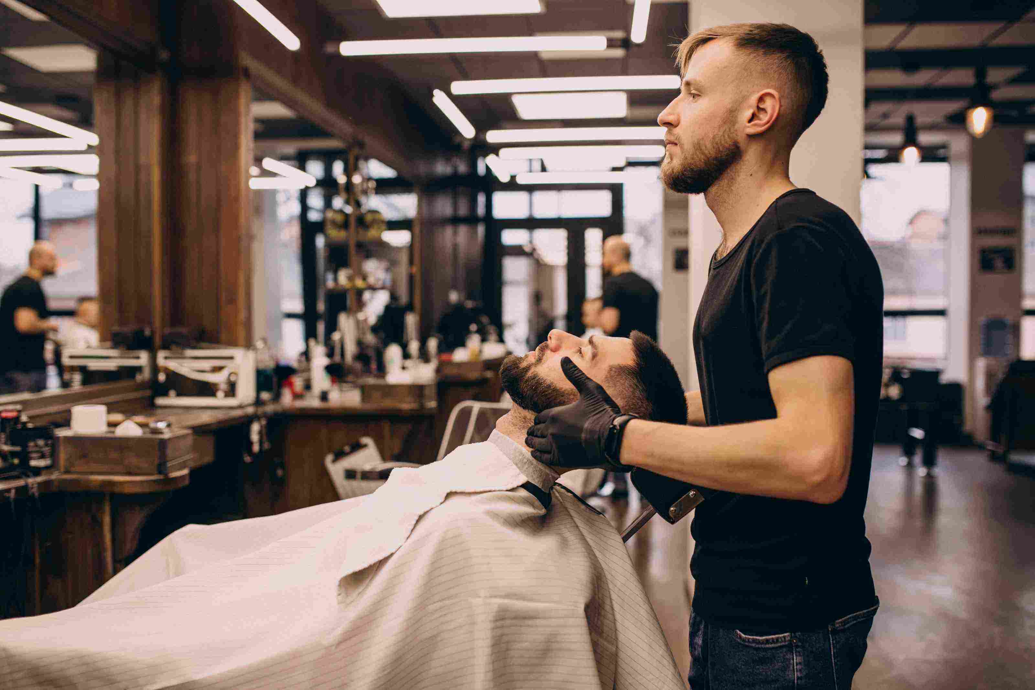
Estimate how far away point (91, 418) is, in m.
2.44
